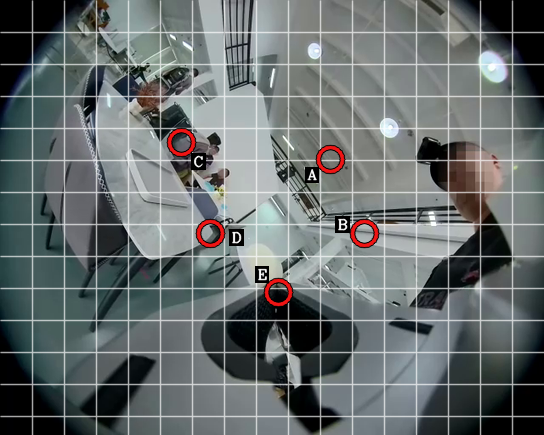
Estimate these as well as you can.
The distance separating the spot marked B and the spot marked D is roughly 2.63 metres.
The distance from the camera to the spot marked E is 0.10 metres.
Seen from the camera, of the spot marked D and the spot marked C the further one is the spot marked C.
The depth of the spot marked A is 5.03 metres.
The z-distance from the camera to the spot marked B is 2.21 metres.
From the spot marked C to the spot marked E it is 2.04 metres.
